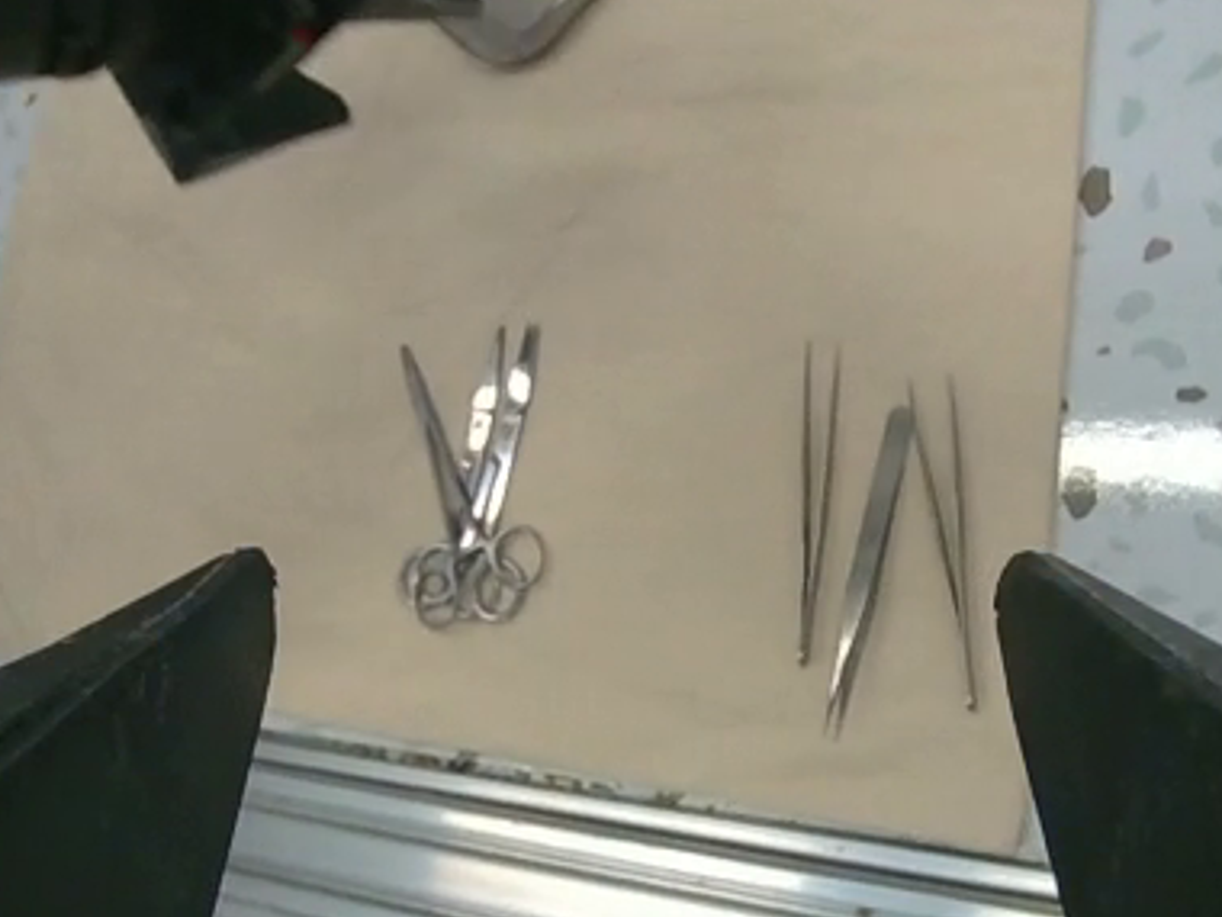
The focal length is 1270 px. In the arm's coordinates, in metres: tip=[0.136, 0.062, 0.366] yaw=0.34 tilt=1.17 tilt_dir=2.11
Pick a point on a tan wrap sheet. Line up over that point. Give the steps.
Tan wrap sheet: pixel (802, 133)
Where the gripper would land: (1054, 706)
Gap right in the picture ~ -0.085 m
Gap up in the picture ~ 0.244 m
Picture right, in the arm's axes = (cos(yaw), sin(yaw)) = (cos(0.34), sin(0.34)) = (0.943, 0.333)
Picture up, in the arm's axes = (-sin(yaw), cos(yaw)) = (-0.333, 0.943)
Move = gap right * picture right + gap up * picture up = -0.085 * (0.943, 0.333) + 0.244 * (-0.333, 0.943) = (-0.161, 0.202) m
Goal = tip + move = (0.136, 0.062) + (-0.161, 0.202) = (-0.025, 0.264) m
Length of the move = sqrt((-0.161)**2 + 0.202**2) = 0.258 m
Lined up to begin with (within 0.02 m)? 0.258 >= 0.02, so no
